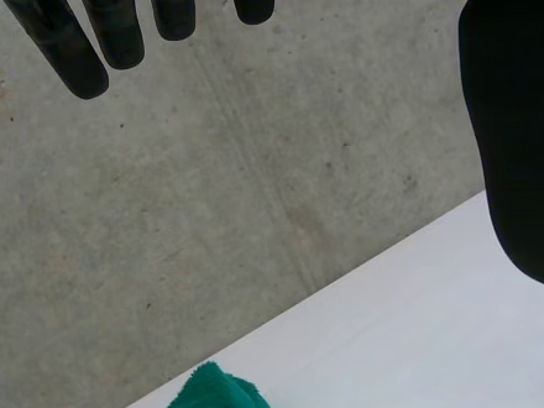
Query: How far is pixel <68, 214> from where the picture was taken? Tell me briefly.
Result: 0.580 metres or so.
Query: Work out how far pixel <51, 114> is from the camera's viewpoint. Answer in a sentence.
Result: Pixel <51, 114> sits about 0.574 metres away.
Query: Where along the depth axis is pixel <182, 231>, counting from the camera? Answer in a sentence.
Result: It's roughly 0.624 metres from the lens.
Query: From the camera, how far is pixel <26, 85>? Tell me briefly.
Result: Depth: 0.565 metres.
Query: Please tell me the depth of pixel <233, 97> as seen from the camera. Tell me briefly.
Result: 0.643 metres, roughly.
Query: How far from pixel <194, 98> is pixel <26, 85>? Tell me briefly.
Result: Looks like 0.198 metres.
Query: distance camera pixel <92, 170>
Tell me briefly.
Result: Roughly 0.588 metres.
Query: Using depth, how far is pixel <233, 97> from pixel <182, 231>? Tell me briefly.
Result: Roughly 0.189 metres.
